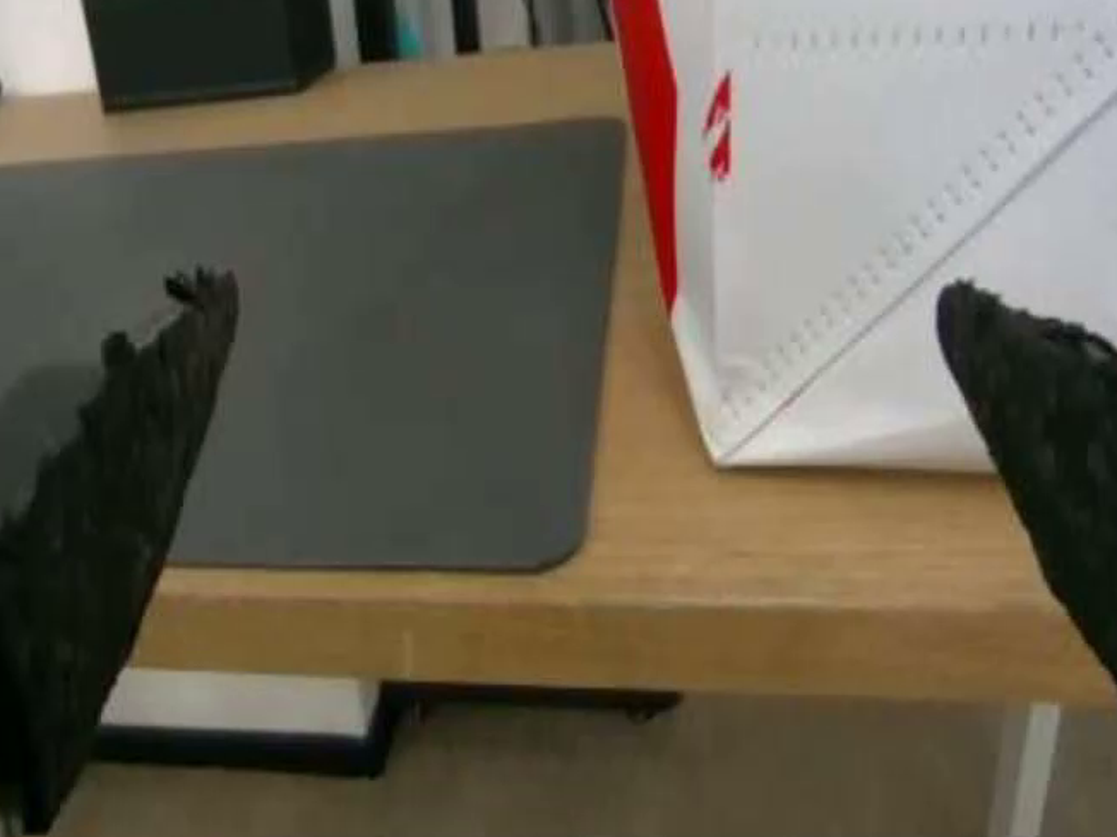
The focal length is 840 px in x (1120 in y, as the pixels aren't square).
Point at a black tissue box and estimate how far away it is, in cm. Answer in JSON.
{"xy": [235, 24], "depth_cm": 77.8}
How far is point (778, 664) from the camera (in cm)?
22.1
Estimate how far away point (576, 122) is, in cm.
61.1
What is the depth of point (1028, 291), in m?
0.211
